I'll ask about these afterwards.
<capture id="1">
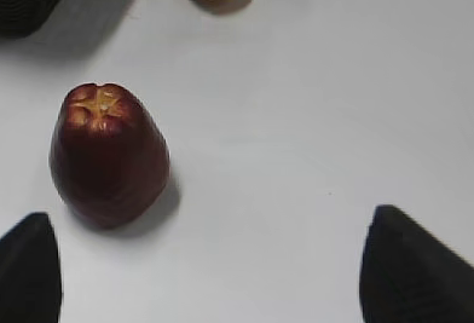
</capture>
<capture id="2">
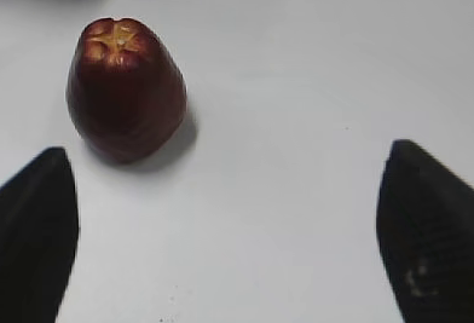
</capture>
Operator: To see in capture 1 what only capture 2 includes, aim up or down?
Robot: down
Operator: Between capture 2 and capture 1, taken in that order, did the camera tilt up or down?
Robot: up
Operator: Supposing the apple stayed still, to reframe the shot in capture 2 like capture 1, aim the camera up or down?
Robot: up
